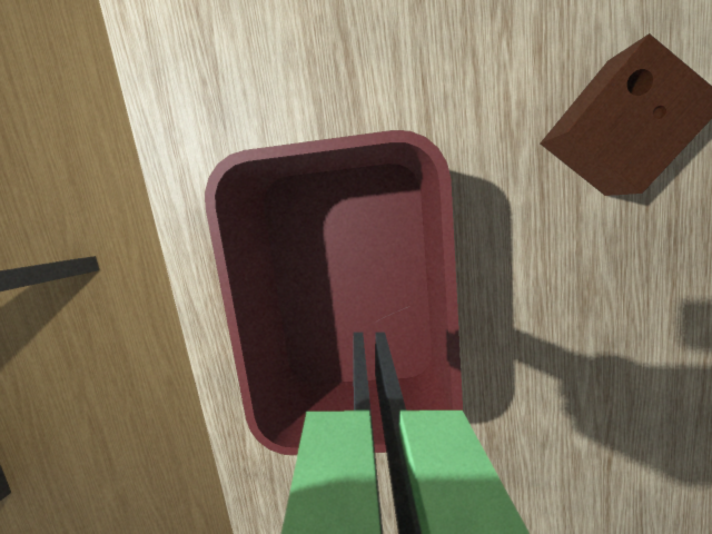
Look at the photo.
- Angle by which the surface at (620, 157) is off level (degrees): 0 degrees
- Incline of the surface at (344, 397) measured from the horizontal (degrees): 90 degrees
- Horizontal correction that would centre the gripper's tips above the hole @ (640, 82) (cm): 21 centimetres
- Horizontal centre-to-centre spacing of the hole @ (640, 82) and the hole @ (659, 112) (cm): 2 centimetres
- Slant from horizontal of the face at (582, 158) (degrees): 90 degrees
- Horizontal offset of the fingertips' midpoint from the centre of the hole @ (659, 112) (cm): 21 centimetres
